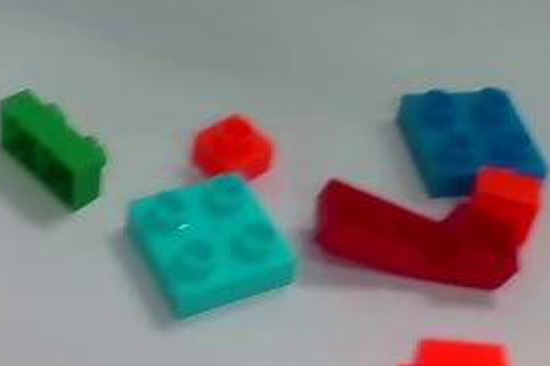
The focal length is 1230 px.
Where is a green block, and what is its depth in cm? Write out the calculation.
Pixel: (65, 160)
Opposite edges: (1, 101), (99, 189)
Span in the image = √((99 - 1)² + (189 - 101)²) = 132 px
True span ≈ 3.4 cm
Depth = focal length × true span / span in the image = 1230 × 3.4 / 132 = 31.7 cm
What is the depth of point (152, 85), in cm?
35.4
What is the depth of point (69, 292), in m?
0.294
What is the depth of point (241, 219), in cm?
30.3
